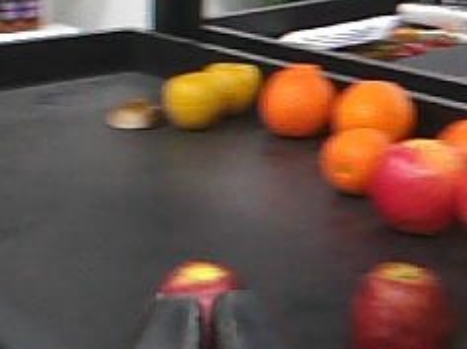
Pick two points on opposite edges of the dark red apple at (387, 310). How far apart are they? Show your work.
Real span ≈ 6.4 cm
Endpoints: (351, 312), (447, 308)
Apparent span = √((447 − 351)² + (312 − 308)²) = 96 px
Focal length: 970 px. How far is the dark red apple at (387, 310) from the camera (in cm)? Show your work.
Distance = focal length × real span / apparent span = 970 × 6.4 / 96 = 64.7 cm
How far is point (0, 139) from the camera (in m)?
1.242
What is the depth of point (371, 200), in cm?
103.9
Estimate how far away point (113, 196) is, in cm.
104.0
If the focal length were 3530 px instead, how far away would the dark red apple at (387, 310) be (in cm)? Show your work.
Distance = focal length × real span / apparent span = 3530 × 6.4 / 96 = 235.3 cm
